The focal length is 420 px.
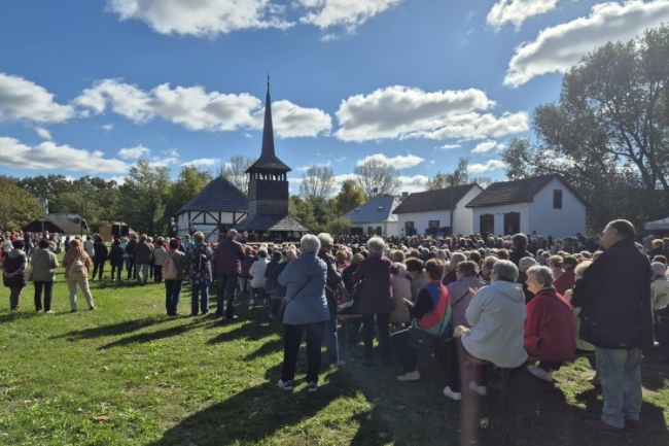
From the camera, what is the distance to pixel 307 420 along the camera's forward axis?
449 centimetres

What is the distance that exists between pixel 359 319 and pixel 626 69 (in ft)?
109

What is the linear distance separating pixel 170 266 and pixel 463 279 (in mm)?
6659

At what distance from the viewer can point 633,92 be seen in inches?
1198

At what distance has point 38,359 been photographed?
21.5 feet

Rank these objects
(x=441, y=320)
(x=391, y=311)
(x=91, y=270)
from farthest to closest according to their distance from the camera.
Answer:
(x=91, y=270)
(x=391, y=311)
(x=441, y=320)

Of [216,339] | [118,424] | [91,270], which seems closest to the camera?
[118,424]

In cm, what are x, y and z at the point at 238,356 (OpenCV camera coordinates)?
(-155, 216, 671)

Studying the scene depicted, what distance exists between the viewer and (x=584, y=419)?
14.4 feet

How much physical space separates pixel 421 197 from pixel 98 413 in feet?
136

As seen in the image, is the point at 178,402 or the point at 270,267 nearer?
the point at 178,402

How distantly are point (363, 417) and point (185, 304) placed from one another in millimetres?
8402

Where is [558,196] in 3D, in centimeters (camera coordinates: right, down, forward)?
(1710, -204, 3178)

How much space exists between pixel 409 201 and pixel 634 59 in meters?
22.4

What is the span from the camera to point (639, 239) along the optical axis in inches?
852

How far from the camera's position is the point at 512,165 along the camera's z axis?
127ft

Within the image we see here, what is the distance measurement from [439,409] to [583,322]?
1801 mm

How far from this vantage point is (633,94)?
3048cm

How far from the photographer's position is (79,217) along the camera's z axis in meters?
78.6

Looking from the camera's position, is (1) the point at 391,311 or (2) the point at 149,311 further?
(2) the point at 149,311

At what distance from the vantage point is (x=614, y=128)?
104ft

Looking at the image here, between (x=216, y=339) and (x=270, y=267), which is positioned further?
(x=270, y=267)

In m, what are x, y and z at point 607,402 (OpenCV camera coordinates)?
(2.75, 1.81, 4.20)
